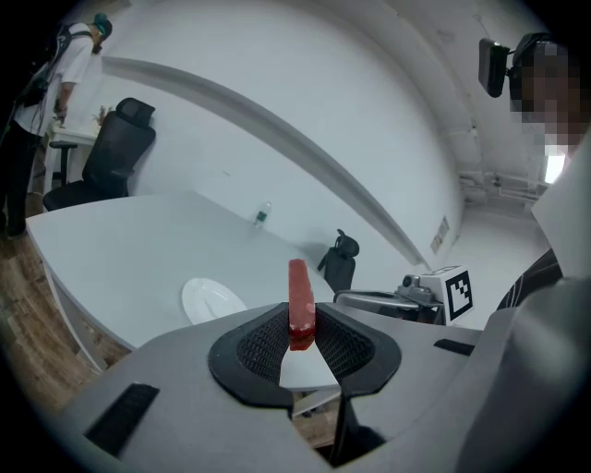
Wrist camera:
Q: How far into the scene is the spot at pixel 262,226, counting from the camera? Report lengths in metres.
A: 1.065 m
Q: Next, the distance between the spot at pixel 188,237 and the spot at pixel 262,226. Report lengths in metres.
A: 0.688 m
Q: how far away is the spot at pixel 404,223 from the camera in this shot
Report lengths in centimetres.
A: 127.4 cm
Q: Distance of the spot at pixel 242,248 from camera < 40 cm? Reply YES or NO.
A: NO
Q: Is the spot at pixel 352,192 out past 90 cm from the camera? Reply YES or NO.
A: YES
